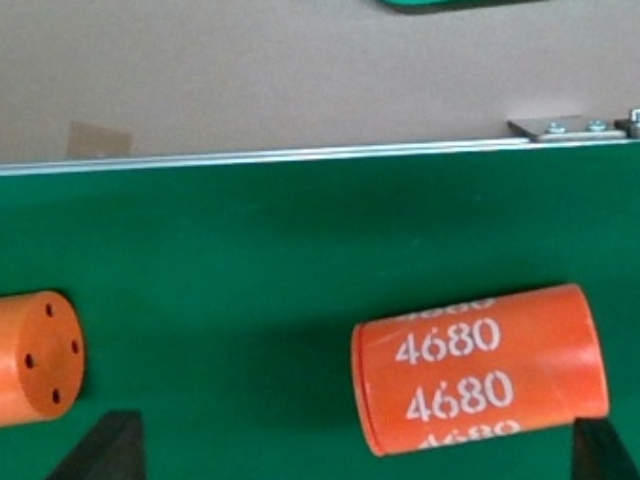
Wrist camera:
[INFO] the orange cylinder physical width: 0.044 meters
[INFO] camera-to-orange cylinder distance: 0.238 meters
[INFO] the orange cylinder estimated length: 0.081 meters
